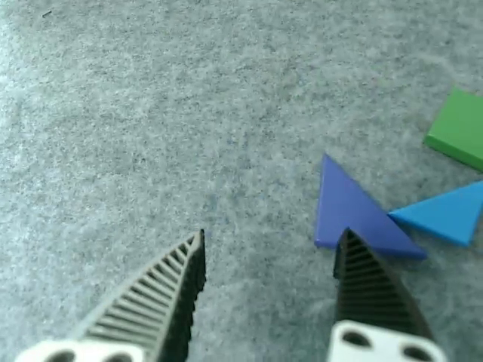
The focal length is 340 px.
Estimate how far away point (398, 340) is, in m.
0.073
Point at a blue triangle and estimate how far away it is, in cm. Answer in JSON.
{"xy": [445, 215], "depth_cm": 13.6}
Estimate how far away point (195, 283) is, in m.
0.109
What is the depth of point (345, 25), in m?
0.187
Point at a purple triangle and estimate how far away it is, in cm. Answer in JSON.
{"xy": [343, 207], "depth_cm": 14.4}
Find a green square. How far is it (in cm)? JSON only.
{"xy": [460, 128], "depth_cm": 14.9}
